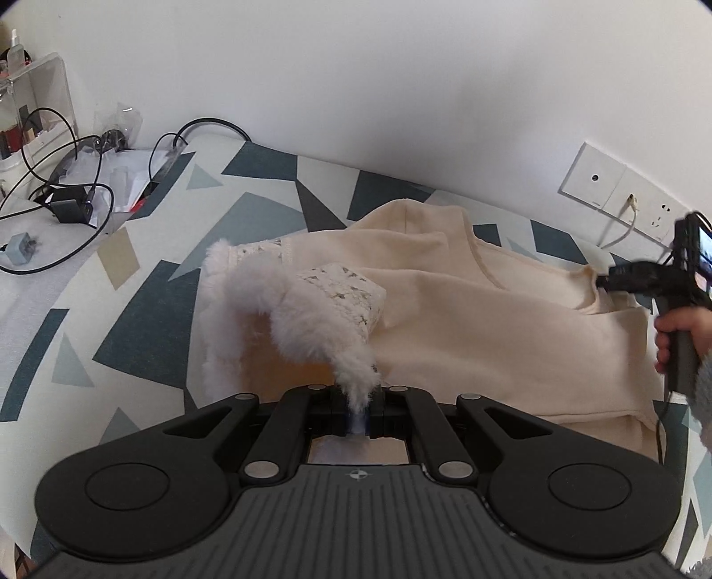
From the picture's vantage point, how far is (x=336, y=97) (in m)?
0.383

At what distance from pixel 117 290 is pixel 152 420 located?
14.9 cm

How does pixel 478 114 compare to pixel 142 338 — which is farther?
pixel 478 114

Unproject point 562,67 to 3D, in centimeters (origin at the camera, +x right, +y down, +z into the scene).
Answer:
(25.6, -27.9, 27.9)

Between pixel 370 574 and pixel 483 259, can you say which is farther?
pixel 483 259

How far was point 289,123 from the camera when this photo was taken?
1.379ft

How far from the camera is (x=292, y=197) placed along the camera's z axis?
0.396 m

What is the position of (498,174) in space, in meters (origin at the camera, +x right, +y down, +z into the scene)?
(0.202, -0.169, 0.421)

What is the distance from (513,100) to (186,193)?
1.448 ft

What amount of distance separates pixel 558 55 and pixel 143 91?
607mm

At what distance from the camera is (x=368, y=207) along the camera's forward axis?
40.3cm

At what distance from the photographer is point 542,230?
0.443 metres

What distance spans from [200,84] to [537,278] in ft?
1.777

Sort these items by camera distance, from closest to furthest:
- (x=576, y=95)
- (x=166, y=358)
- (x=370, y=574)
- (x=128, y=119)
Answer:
(x=370, y=574) → (x=166, y=358) → (x=576, y=95) → (x=128, y=119)

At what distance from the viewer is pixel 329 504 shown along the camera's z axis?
0.051 metres

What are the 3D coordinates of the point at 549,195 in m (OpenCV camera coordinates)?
(0.291, -0.146, 0.424)

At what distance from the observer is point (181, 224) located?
1.143ft

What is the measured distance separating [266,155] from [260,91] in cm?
9.7

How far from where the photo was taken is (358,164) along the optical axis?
0.455m

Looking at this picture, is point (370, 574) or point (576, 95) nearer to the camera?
point (370, 574)

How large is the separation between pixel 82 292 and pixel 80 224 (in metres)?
0.152

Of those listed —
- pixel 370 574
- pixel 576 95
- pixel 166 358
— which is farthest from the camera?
pixel 576 95

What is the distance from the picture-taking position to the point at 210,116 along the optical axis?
417 millimetres
